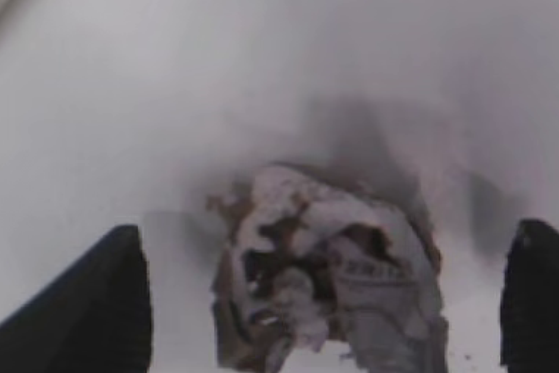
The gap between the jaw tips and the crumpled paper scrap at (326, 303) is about 13 mm.
